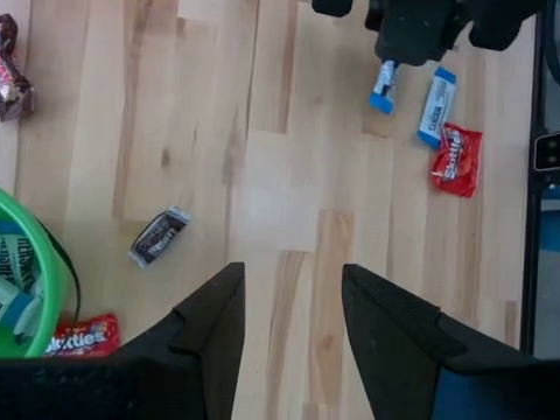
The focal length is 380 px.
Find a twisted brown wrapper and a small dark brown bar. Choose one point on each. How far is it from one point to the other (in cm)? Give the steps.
Twisted brown wrapper: at (5, 82), depth ≈ 34.7 cm
Small dark brown bar: at (159, 237), depth ≈ 37.5 cm
Difference across the image ≈ 19.9 cm
Depth difference = 37.5 - 34.7 = 2.8 cm
Total distance = √(difference across the image² + depth difference²) = √(19.9² + 2.8²) = 20.1 cm
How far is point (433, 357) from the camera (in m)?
0.06
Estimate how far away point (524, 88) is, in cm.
47.7
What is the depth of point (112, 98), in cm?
38.8
